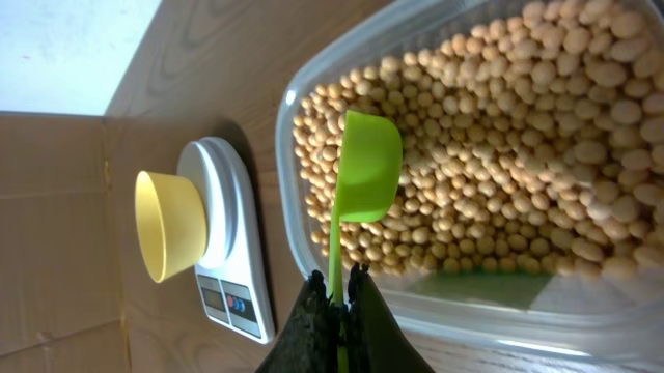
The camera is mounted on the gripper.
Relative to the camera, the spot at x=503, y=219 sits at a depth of 13.1 centimetres.
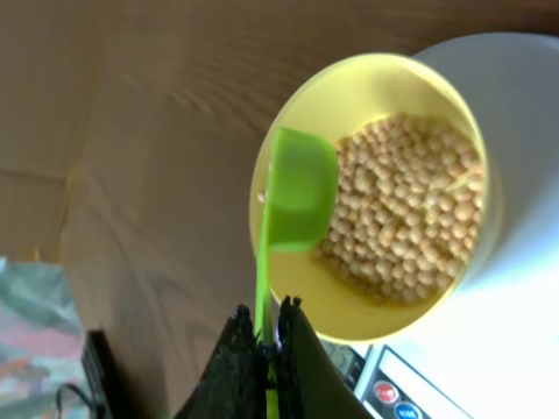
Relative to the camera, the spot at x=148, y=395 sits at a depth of 45.0 centimetres.
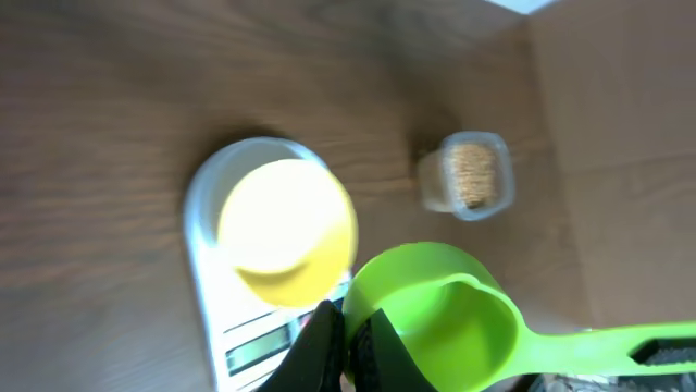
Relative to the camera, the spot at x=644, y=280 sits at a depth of 78.5 centimetres.
